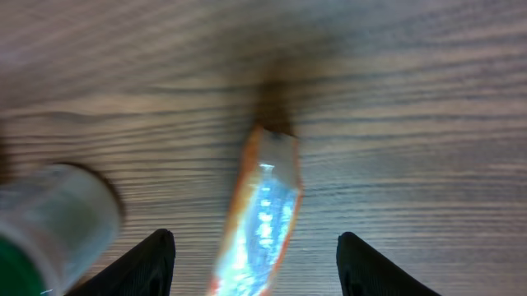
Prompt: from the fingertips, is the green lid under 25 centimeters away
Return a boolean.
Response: true

